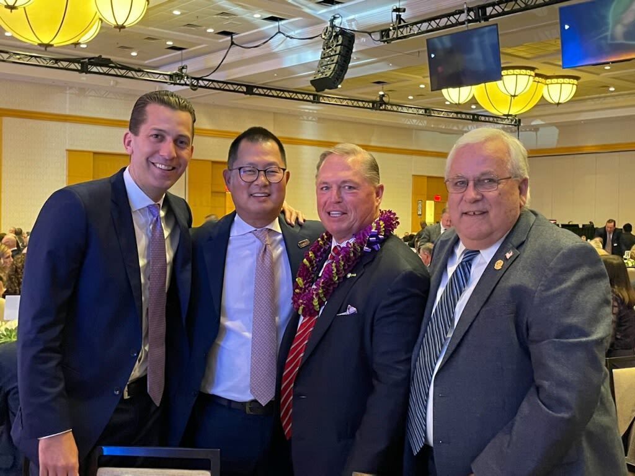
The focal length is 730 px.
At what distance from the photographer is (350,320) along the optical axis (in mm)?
2324

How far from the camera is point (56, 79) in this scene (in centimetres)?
1482

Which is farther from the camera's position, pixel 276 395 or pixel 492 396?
pixel 276 395

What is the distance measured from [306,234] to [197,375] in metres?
0.72

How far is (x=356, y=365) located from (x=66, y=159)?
1478 centimetres

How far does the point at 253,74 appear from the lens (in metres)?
14.2

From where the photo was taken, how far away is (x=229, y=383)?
2674 mm

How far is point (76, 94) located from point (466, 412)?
1525 cm

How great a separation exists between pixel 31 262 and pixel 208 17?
383 inches

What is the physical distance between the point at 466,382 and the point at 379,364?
320 millimetres

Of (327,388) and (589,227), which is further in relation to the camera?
(589,227)

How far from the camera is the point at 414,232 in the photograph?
2194cm

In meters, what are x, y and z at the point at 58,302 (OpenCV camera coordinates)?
(-0.79, 0.20, 2.22)

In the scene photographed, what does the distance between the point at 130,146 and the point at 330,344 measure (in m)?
0.98

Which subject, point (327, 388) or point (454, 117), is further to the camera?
point (454, 117)

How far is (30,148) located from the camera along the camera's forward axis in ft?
50.4

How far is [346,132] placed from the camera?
20.4 metres

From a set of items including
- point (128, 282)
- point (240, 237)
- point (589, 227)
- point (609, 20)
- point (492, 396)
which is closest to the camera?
point (492, 396)

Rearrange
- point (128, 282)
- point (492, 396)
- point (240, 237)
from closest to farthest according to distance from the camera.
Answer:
point (492, 396), point (128, 282), point (240, 237)

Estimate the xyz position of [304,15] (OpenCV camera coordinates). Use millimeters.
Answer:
(-201, -3356, 10938)

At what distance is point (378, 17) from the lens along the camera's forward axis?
1077 cm

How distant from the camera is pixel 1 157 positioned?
49.0 feet

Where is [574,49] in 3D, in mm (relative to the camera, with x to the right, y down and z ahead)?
(2664, -1957, 7531)
